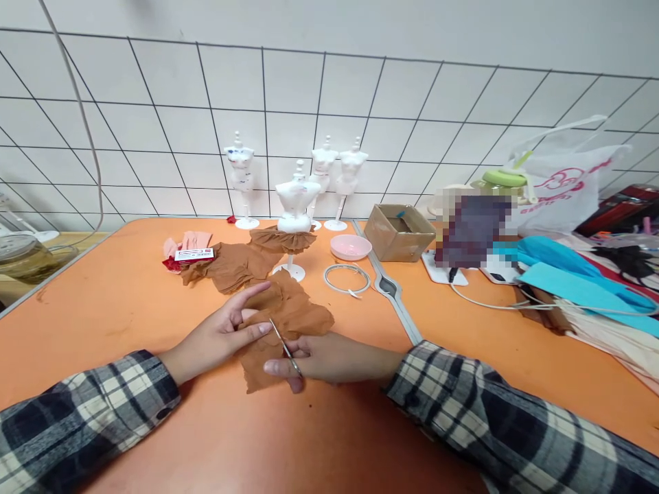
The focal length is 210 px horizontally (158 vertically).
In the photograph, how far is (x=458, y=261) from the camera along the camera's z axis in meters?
0.428

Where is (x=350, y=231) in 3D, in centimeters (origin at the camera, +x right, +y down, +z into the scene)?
(5.1, -5.4, 58.2)

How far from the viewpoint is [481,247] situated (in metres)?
0.441

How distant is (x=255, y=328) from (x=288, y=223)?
180 mm

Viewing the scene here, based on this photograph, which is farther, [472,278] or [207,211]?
[207,211]

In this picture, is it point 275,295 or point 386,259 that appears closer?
point 275,295

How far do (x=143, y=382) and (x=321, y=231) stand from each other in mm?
468

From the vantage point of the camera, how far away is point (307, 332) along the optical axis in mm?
234

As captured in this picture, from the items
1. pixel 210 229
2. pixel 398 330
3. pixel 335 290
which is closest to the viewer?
pixel 398 330

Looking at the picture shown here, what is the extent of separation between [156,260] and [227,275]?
159mm

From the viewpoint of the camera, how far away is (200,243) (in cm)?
44.3

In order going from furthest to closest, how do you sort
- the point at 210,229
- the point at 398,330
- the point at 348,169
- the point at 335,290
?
the point at 210,229, the point at 348,169, the point at 335,290, the point at 398,330

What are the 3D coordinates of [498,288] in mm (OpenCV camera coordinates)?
(322, 108, 464)

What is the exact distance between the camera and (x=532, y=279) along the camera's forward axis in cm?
44.9

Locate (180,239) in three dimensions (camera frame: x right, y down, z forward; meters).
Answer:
(-0.343, -0.023, 0.449)

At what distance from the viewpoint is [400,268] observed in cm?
47.6

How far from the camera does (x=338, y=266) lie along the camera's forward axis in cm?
44.4

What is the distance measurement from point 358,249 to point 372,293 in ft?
0.455

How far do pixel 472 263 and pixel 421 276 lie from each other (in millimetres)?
90

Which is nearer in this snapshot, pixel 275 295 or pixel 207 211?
pixel 275 295

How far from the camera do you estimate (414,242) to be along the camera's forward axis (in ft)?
1.432

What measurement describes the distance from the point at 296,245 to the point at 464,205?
0.336m

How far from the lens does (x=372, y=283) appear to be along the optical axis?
0.418 m
